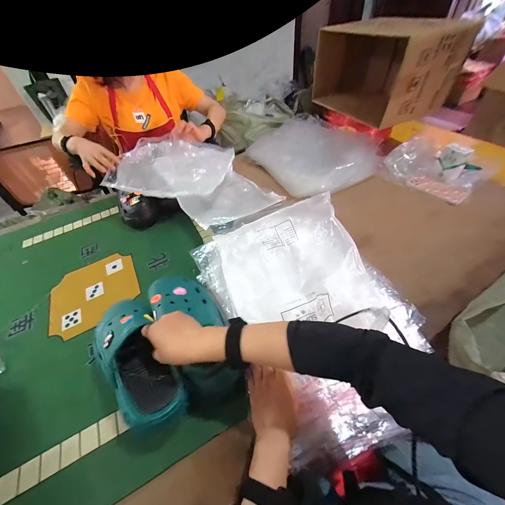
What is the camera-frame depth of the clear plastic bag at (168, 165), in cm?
76.5
